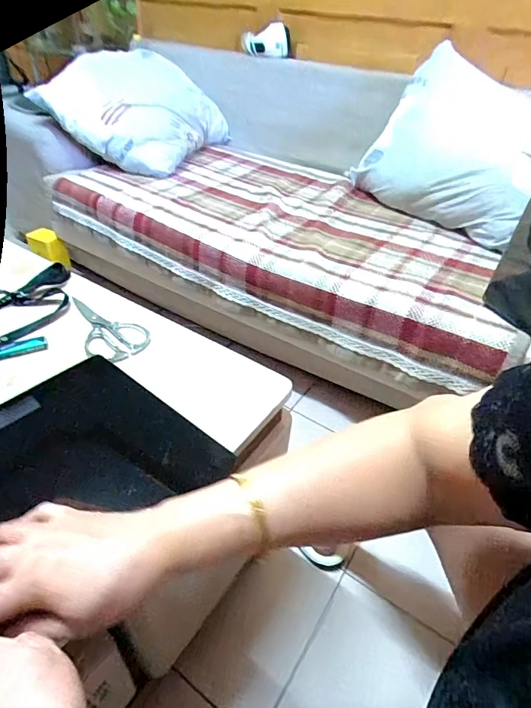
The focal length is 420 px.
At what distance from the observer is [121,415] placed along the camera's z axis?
0.482 meters

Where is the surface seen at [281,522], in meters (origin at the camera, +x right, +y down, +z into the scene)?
(0.012, 0.127, 0.316)

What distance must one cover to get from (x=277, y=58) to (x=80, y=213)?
40.46 inches

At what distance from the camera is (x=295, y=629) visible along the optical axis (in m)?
0.737

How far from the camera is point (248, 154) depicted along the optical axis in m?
1.734

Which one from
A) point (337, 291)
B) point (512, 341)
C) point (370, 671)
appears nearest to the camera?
point (370, 671)

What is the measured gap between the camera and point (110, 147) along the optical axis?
1.342 m

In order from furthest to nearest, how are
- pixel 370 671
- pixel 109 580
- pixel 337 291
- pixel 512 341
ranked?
pixel 337 291 > pixel 512 341 > pixel 370 671 > pixel 109 580

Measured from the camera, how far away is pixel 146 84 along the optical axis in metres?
1.484

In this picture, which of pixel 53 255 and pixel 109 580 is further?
pixel 53 255

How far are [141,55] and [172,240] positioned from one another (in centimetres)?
101.9

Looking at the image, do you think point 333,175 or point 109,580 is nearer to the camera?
point 109,580

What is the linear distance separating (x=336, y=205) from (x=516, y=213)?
19.74 inches

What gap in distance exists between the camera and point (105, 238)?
1278 mm

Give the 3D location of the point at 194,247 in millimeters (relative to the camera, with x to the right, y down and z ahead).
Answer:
(-185, -277, 1104)

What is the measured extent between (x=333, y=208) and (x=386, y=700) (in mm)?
1176

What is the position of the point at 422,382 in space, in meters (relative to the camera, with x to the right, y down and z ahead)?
(0.330, 0.060, 0.889)

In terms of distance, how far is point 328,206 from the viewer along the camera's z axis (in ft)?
4.299

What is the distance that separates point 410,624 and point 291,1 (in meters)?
2.039

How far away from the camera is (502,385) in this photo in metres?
0.289

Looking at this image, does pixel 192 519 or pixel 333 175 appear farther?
pixel 333 175

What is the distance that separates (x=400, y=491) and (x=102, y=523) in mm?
232

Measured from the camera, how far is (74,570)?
0.966 ft
